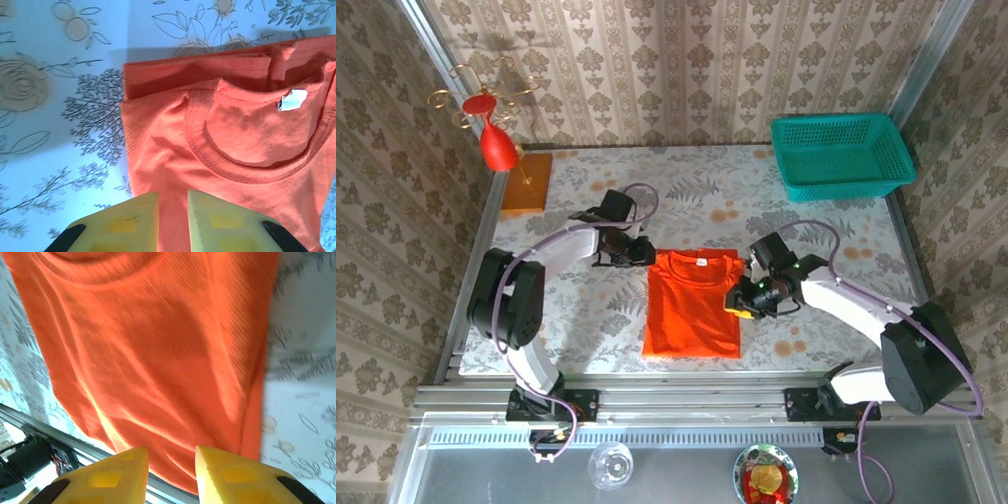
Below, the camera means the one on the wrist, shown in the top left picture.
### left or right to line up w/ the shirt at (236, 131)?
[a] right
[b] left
a

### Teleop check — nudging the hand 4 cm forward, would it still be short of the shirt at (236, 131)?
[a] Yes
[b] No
a

